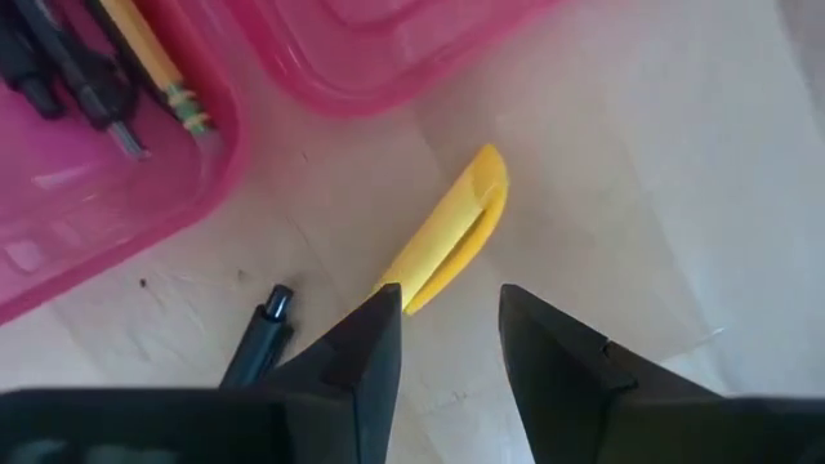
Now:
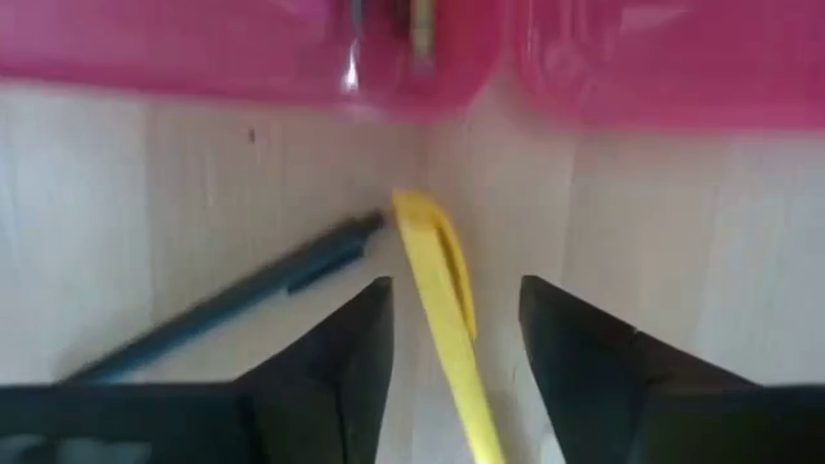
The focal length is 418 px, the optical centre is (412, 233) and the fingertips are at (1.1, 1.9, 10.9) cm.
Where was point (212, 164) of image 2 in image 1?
[133, 324]
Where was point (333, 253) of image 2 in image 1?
[263, 345]
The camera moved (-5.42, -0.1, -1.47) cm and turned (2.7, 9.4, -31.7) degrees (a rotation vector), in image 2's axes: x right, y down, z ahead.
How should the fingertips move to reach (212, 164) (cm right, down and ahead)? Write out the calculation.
Match in image 1: (133, 324)
Lens distortion: small
Corrected for the turn = (133, 324) rotated by (-2.7, -9.4, 31.7) degrees = (9, 153)
Shift in x = 9 − 212 = -203 px
Pixels from centre = 9 − 412 = -403 px
Depth = (focal length × move right − pixels from centre × move ahead) / shift = (418 × (-5.42) − (-403) × (-1.47)) / (-203) = (-2265.56 − 592.41) / (-203) = -2857.97 / (-203) = 14.1 cm
Right of the camera = (x − centre x) × depth / focal length = (212 − 412) × 14.1 / 418 = -6.7 cm
Down from the camera = (y − centre y) × depth / focal length = (164 − 233) × 14.1 / 418 = -2.3 cm
From the fingertips = (right, down, depth) − fingertips = (-6.7, -2.3, 14.1) − (1.1, 1.9, 10.9) = (-7.8, -4.2, 3.2) cm
If I closed now, would that point be between the fingertips? no
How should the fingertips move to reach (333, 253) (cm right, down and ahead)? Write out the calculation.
Match in image 1: (263, 345)
Lens distortion: small
Corrected for the turn = (263, 345) rotated by (-2.7, -9.4, 31.7) degrees = (134, 252)
Shift in x = 134 − 333 = -199 px
Pixels from centre = 134 − 412 = -278 px
Depth = (focal length × move right − pixels from centre × move ahead) / shift = (418 × (-5.42) − (-278) × (-1.47)) / (-199) = (-2265.56 − 408.66) / (-199) = -2674.22 / (-199) = 13.4 cm
Right of the camera = (x − centre x) × depth / focal length = (333 − 412) × 13.4 / 418 = -2.5 cm
Down from the camera = (y − centre y) × depth / focal length = (253 − 233) × 13.4 / 418 = 0.6 cm
From the fingertips = (right, down, depth) − fingertips = (-2.5, 0.6, 13.4) − (1.1, 1.9, 10.9) = (-3.6, -1.3, 2.5) cm
If I closed now, would that point be between the fingertips? no
